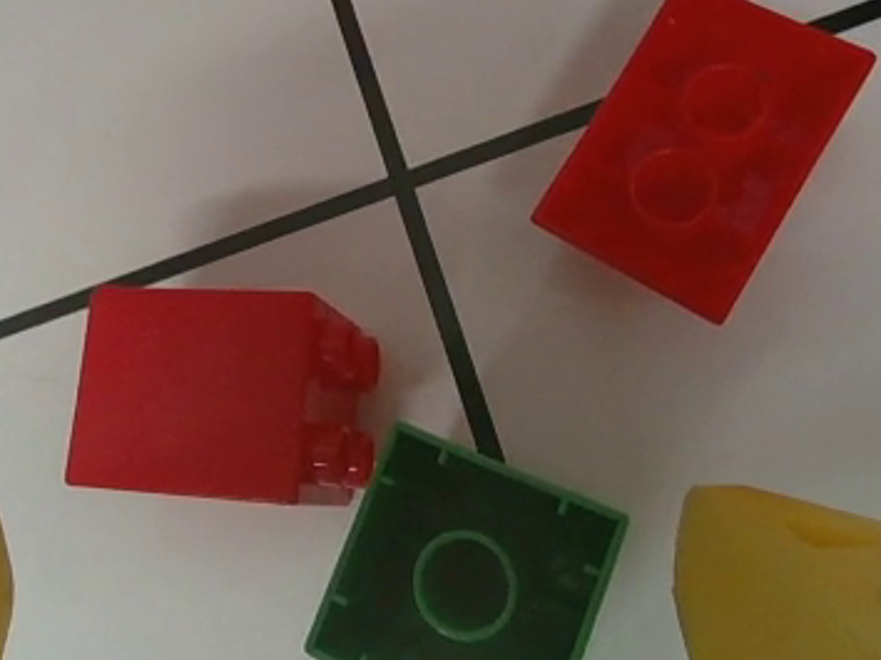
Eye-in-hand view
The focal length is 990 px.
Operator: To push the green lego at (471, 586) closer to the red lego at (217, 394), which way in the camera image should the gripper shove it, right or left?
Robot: Left.
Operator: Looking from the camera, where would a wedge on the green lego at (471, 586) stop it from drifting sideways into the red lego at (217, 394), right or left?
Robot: Left.
